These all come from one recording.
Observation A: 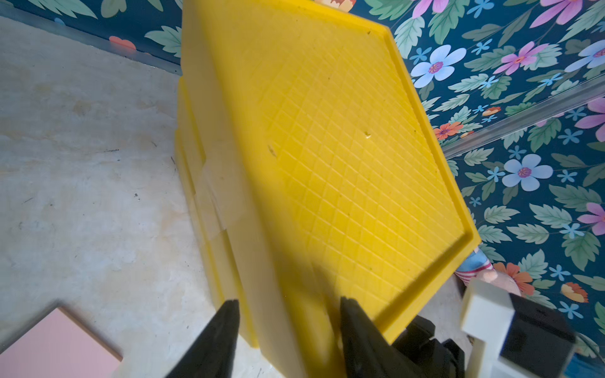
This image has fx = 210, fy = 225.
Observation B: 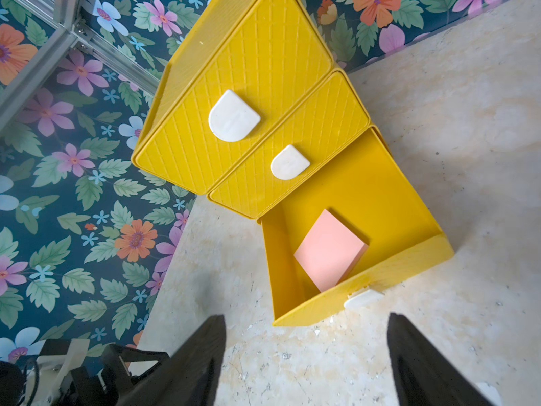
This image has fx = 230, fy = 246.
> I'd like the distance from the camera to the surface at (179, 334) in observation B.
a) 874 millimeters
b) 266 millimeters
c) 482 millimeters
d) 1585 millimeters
c
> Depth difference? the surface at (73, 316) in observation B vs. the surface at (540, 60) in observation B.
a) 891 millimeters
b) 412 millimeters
b
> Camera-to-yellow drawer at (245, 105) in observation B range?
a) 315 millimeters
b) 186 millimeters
b
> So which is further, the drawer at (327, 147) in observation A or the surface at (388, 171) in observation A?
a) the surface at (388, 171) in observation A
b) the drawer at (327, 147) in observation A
a
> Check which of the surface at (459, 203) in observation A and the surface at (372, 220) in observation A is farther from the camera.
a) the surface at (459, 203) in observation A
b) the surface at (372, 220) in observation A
a
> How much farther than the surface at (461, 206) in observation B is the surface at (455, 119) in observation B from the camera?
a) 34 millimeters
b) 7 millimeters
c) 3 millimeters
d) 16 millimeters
a
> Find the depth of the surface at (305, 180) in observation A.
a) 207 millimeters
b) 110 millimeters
b
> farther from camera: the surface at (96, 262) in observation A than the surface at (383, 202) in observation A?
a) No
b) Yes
b
